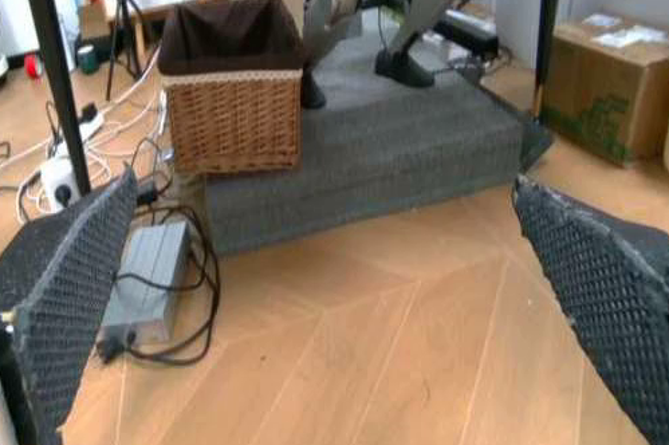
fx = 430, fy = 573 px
Operator: Work out how far the wicker basket is from the camera's viewpoint. (in cm)
Robot: 93.0 centimeters
Operator: narrower than 50 centimeters, the wicker basket?
Robot: yes
Operator: Give me the longest visible dimension of the wicker basket. (in cm)
Robot: 45.9 centimeters
